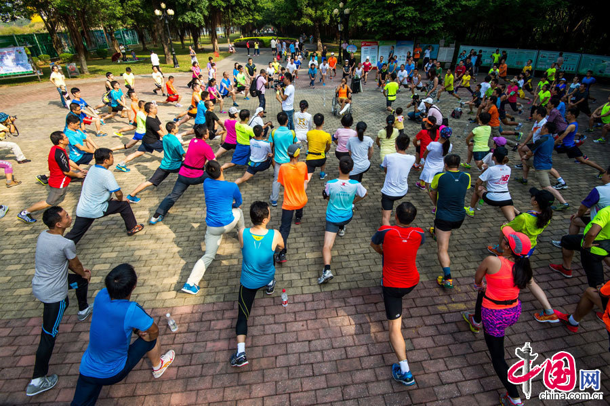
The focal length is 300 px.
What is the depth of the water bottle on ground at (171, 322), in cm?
430.1
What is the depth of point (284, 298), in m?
4.660
